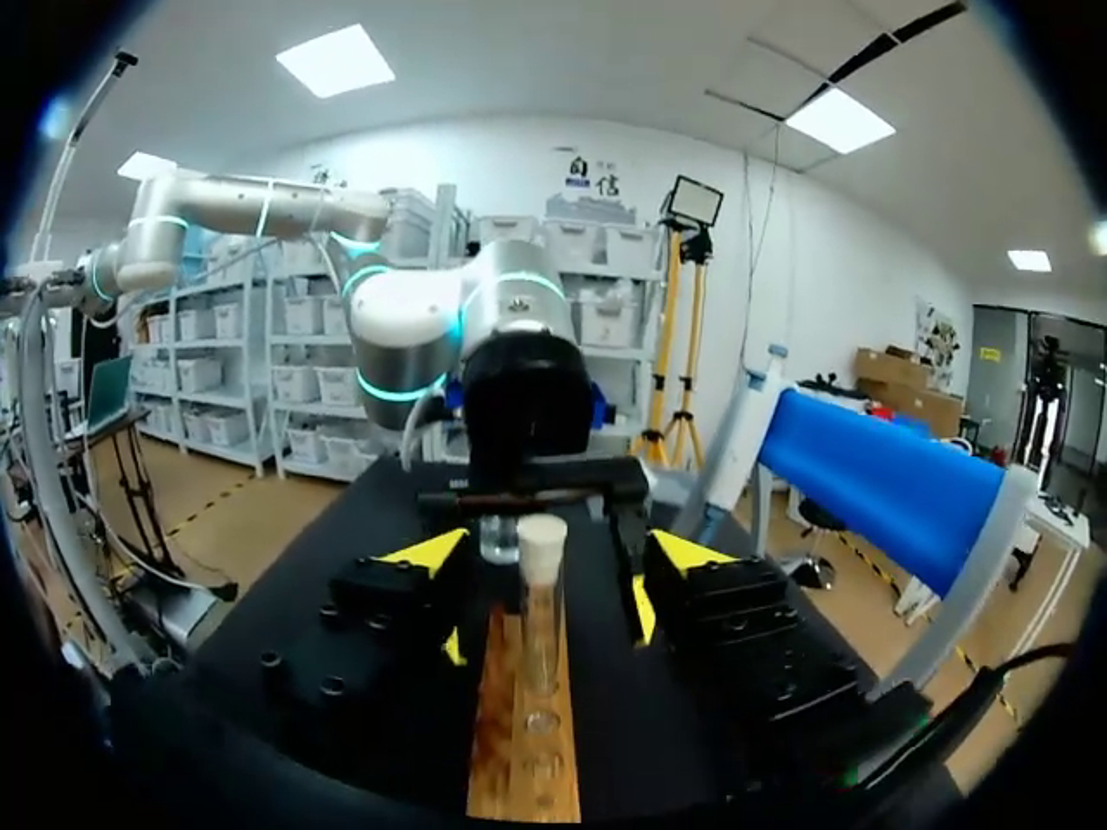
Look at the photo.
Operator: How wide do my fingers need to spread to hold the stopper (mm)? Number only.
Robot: 19
